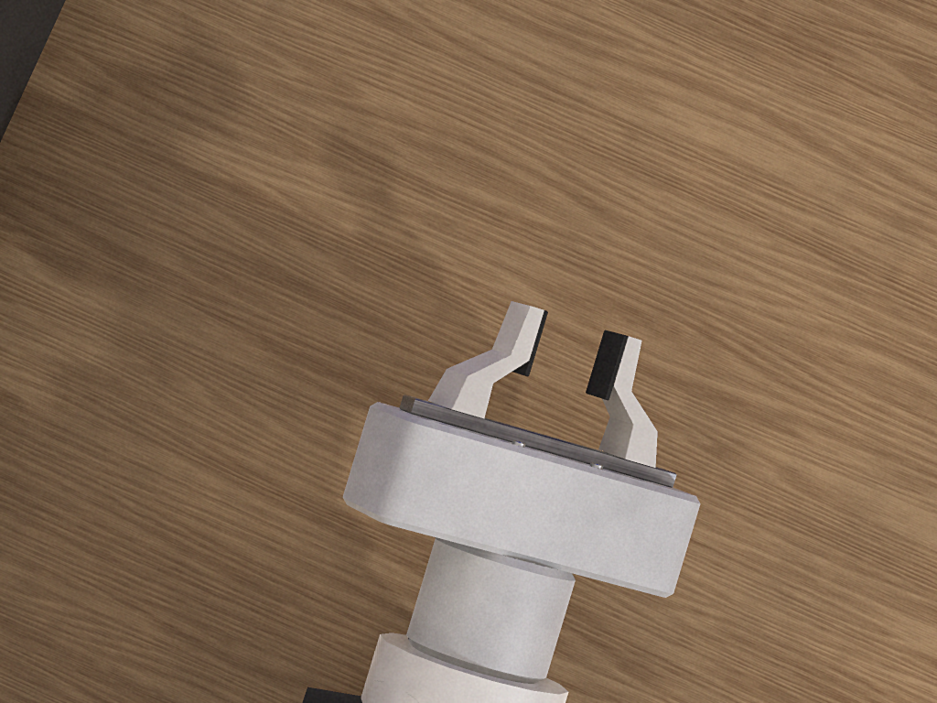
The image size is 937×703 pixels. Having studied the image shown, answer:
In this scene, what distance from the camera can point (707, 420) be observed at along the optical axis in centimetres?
108.5

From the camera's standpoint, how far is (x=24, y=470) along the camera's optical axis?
108.3 cm

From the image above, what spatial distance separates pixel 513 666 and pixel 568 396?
155 mm

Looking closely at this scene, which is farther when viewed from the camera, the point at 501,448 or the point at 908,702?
the point at 908,702

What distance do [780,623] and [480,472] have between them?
0.187m

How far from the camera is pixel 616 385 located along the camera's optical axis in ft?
3.258

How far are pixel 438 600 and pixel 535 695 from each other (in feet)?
0.167

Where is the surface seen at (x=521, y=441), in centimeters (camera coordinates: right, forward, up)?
(2.0, 98.4, -3.4)

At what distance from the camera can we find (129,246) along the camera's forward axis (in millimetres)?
1090

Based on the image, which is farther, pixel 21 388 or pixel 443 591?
pixel 21 388

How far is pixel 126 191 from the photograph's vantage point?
3.582ft

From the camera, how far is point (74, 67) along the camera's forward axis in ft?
3.594

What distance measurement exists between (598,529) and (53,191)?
285mm

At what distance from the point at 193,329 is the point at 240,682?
0.149 meters

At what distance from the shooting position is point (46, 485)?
1083mm

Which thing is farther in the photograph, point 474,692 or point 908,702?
point 908,702

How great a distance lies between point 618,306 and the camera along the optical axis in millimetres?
1089

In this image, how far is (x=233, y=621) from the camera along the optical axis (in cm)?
107.9

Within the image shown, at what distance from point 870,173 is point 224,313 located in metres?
0.279

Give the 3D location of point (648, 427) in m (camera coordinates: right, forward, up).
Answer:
(0.070, 0.999, -0.030)

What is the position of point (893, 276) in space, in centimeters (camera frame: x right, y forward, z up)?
(17.9, 109.0, 3.1)
